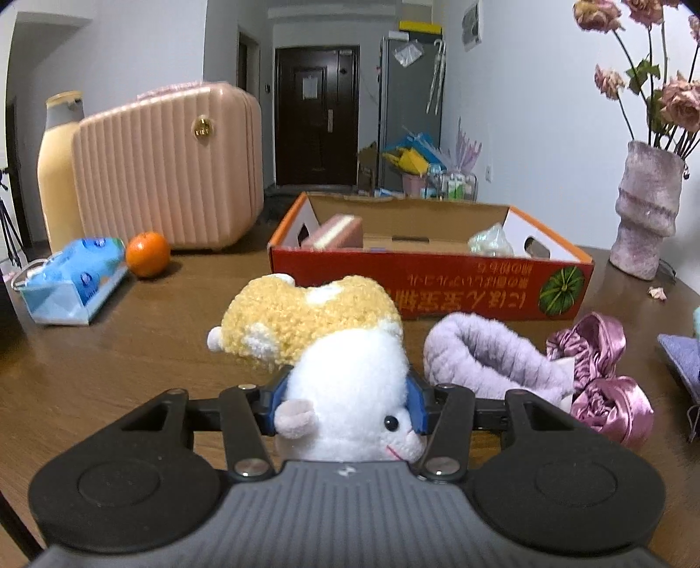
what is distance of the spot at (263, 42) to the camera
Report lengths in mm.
3131
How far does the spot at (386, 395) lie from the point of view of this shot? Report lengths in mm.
116
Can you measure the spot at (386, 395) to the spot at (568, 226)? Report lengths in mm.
1152
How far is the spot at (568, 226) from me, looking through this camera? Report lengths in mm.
944
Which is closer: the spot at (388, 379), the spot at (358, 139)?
spot at (388, 379)
